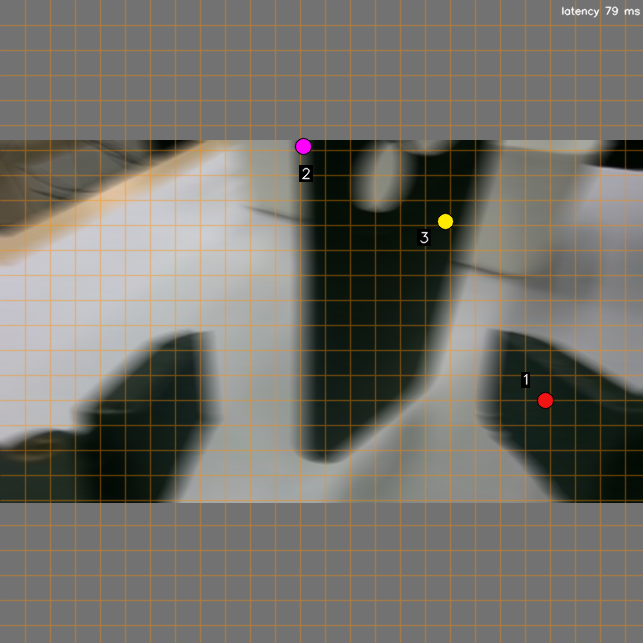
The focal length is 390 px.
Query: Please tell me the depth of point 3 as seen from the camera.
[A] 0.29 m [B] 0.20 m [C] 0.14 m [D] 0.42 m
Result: [C] 0.14 m
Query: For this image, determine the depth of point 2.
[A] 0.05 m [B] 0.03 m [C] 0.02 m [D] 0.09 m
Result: [D] 0.09 m
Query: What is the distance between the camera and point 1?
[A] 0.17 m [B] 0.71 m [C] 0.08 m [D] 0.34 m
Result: [C] 0.08 m
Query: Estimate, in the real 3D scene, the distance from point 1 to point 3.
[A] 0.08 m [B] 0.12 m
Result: [A] 0.08 m
